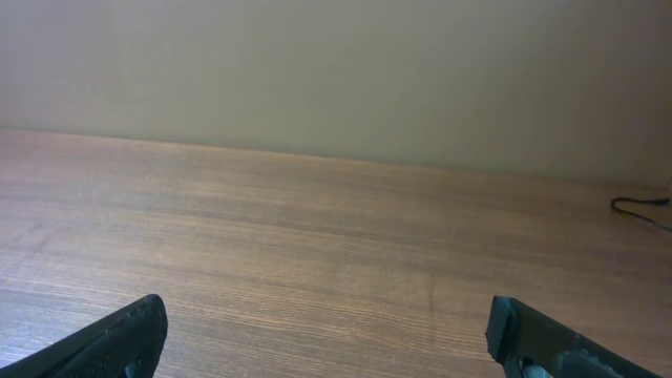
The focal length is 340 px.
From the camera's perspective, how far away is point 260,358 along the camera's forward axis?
0.919 ft

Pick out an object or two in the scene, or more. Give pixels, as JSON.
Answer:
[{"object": "cables", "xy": [660, 202]}]

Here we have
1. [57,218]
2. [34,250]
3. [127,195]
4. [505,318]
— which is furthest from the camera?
[127,195]

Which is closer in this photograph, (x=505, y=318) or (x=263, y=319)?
(x=505, y=318)

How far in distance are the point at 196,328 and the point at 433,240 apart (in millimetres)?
284

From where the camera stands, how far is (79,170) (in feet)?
1.82

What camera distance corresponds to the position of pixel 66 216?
441 millimetres

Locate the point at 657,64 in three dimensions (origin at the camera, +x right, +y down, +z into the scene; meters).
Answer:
(0.493, -0.188, 0.513)

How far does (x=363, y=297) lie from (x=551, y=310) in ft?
0.62

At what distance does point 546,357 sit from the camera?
0.07m

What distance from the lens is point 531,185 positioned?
1.884 feet

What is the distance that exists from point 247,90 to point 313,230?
12.53 inches

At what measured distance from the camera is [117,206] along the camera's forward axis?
46.8 centimetres

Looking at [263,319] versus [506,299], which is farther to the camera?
[263,319]

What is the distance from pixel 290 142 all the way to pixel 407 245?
0.33m

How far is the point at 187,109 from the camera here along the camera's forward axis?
648 mm

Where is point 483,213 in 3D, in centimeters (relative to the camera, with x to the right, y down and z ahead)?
(21.8, 3.7, 49.1)

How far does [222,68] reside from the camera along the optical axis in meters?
0.60
